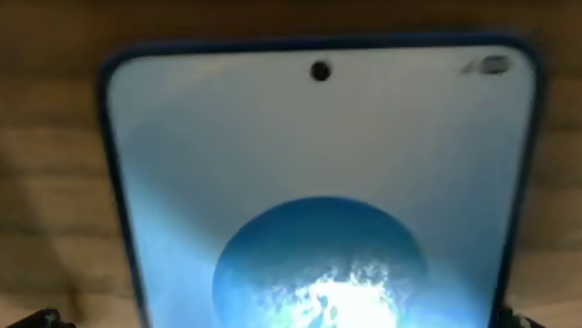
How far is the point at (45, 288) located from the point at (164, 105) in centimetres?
around 5.3 centimetres
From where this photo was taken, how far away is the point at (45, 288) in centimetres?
around 9.5 centimetres
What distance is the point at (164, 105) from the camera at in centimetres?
around 7.8 centimetres
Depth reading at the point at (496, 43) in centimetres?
around 7.9 centimetres
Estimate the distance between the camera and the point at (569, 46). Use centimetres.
around 8.0 centimetres
